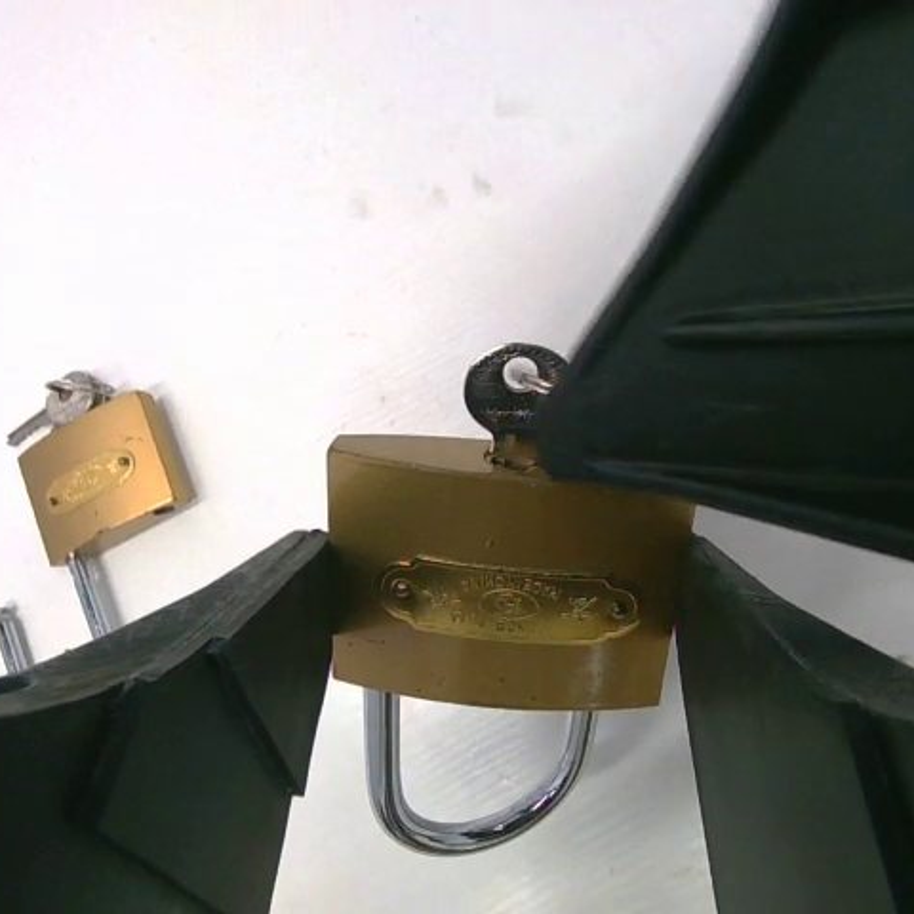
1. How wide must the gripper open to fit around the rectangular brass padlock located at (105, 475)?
around 0.057 m
